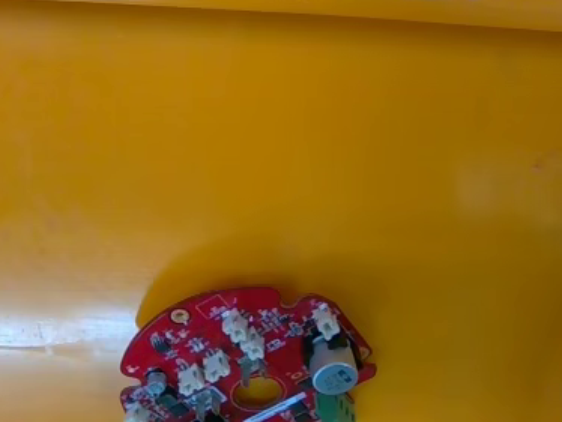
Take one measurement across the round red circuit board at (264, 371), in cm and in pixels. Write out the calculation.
True span: about 9.3 cm
Endpoints: (123, 410), (365, 344)
Span in pixels = sqrt((365 - 123)^2 + (410 - 344)^2) = 251 px
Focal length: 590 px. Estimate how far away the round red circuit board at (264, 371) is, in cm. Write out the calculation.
Distance = focal length * true span / span in pixels = 590 * 9.3 / 251 = 21.9 cm
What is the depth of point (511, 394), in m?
0.238
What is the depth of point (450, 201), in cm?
20.3
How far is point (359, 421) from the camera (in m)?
0.242
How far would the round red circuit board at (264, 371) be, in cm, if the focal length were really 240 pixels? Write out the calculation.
Distance = focal length * true span / span in pixels = 240 * 9.3 / 251 = 8.9 cm
